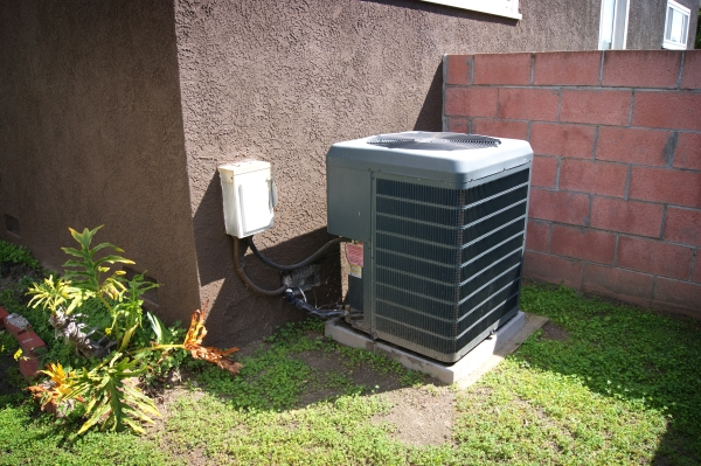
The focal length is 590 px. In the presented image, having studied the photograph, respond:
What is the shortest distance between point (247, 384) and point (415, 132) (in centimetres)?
183

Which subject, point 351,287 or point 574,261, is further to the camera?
point 574,261

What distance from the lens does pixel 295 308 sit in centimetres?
374

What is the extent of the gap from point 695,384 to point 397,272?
5.37 ft

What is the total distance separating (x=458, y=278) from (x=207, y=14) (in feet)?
6.00

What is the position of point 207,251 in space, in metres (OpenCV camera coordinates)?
(-0.78, 0.10, 3.21)

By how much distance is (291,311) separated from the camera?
12.2ft

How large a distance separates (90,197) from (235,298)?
1.34 metres

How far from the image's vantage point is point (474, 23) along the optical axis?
4.80 meters

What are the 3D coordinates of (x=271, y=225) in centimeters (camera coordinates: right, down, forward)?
(-45, -4, 333)

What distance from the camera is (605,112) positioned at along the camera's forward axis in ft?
12.6

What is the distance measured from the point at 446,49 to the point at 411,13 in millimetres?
516

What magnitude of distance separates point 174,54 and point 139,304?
1.26 meters

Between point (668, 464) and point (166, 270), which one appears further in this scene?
point (166, 270)

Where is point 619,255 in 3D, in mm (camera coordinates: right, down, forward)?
(1842, 152, 4008)

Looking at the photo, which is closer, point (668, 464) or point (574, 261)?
point (668, 464)

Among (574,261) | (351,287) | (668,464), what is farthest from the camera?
(574,261)

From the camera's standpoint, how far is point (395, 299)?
3.18 metres

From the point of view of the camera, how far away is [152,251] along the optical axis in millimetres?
3488

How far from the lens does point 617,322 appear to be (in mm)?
3752

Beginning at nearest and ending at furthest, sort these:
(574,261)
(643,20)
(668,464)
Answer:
(668,464) < (574,261) < (643,20)

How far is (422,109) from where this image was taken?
173 inches

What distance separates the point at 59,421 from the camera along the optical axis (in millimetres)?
2812
